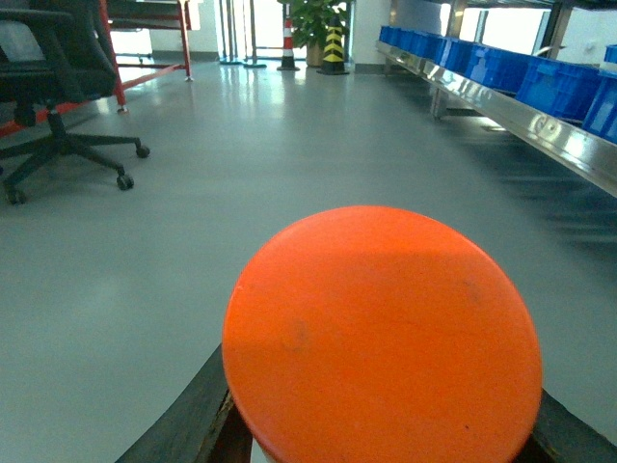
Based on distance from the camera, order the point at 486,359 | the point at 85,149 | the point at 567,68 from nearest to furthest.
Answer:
1. the point at 486,359
2. the point at 567,68
3. the point at 85,149

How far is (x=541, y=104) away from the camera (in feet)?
4.324

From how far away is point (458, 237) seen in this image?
2.64 inches

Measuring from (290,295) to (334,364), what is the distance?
0.042 feet

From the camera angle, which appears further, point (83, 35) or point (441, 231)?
point (83, 35)

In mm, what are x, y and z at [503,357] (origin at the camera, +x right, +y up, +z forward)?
(30, -19, 61)

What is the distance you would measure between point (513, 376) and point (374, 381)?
0.072ft

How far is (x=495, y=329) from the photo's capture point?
0.202 feet

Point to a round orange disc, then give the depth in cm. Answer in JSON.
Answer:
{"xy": [386, 333], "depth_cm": 6.2}

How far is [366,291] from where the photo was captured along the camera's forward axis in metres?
0.064

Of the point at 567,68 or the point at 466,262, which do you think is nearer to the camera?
the point at 466,262

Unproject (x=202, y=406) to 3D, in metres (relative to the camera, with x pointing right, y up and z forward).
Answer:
(-0.019, -0.028, 0.066)

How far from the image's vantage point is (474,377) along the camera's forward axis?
0.199 feet

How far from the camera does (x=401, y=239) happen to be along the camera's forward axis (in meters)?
0.065

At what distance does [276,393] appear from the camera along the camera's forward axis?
60 millimetres

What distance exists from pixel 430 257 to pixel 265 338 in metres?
0.030

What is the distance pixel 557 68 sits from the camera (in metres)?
1.240
